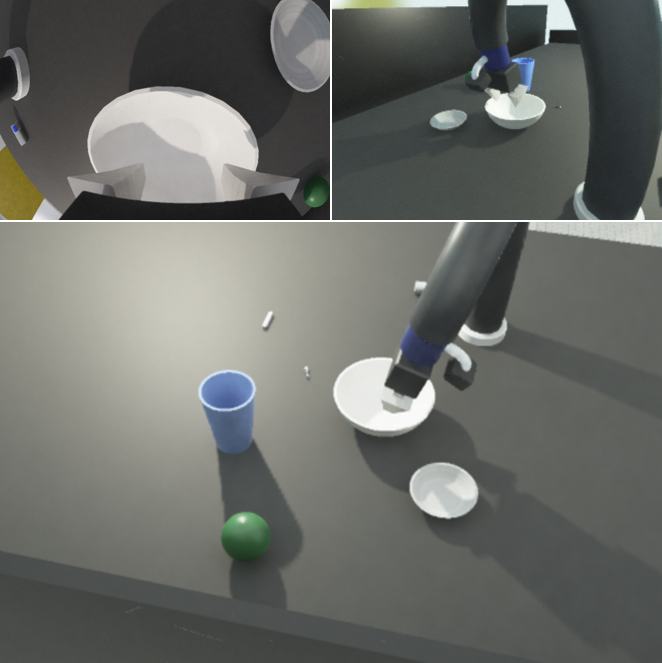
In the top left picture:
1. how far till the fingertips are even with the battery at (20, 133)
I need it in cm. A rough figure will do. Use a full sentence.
The forward offset of the battery at (20, 133) from the gripper's fingertips along the approach axis is 5 cm.
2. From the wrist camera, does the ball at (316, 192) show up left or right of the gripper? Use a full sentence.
Horizontally, the ball at (316, 192) is offset from the gripper to the right.
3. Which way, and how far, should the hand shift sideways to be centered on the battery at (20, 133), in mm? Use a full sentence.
The lateral shift required before the jaws line up with the battery at (20, 133) is 336 mm to the left.
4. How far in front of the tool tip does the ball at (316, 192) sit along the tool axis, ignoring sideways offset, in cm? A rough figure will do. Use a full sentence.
In the gripper's forward direction, the gap from the tips to the ball at (316, 192) measures 4 cm.
